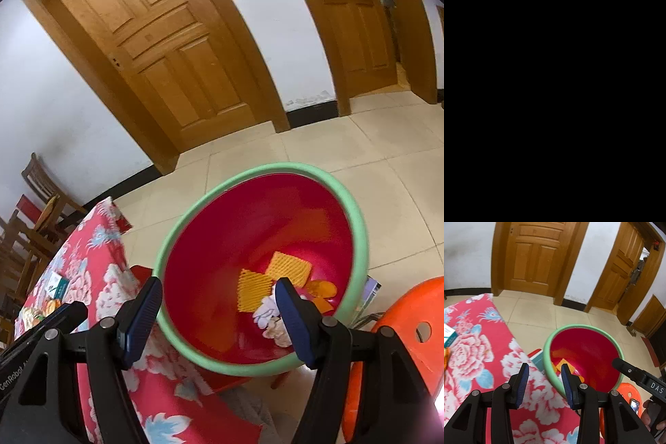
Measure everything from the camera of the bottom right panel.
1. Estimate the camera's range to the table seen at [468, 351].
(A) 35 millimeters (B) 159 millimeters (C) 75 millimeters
B
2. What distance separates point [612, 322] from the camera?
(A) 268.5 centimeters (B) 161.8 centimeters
B
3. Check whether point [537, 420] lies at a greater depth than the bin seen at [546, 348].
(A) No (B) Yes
A
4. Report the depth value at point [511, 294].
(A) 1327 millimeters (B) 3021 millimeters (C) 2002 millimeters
A
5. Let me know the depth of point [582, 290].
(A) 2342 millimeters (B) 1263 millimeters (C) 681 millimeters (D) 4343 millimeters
B
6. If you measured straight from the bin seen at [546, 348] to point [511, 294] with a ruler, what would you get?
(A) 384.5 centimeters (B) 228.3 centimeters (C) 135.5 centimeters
C
